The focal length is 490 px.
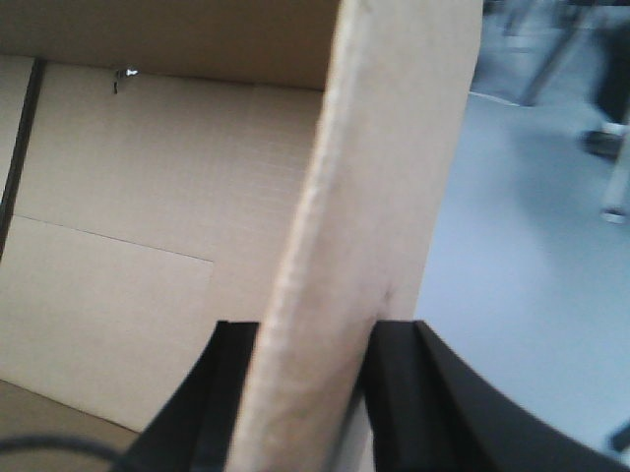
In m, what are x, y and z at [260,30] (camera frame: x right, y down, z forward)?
(-0.026, -0.096, 0.247)

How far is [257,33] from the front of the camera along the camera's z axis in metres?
0.251

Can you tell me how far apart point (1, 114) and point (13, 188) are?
0.064 metres

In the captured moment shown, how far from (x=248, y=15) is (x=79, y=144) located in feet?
0.721

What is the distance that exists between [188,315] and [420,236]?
0.711 feet

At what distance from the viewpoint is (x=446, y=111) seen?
6.83 inches

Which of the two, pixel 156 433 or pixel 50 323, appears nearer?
pixel 156 433

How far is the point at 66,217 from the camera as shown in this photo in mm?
392

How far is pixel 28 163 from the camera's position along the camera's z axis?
15.89 inches

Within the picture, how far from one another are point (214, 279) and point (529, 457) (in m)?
0.293

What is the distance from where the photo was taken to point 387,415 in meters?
0.081

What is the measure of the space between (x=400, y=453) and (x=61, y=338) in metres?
0.382

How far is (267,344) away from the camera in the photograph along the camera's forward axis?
0.073 meters

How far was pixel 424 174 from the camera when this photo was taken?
161mm

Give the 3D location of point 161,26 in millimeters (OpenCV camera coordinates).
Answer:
(-83, -107, 269)

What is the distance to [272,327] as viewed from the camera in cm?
7.3

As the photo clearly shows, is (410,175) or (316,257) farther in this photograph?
(410,175)

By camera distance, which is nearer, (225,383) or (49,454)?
(225,383)

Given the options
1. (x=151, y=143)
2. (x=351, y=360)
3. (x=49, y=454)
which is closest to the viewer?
(x=351, y=360)

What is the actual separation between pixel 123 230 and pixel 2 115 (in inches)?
6.07

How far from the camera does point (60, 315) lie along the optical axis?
0.387 metres

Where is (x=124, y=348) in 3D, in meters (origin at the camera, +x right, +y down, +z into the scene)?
(-0.141, 0.098, 0.365)

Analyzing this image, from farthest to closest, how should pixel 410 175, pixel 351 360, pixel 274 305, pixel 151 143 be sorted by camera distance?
pixel 151 143, pixel 410 175, pixel 351 360, pixel 274 305
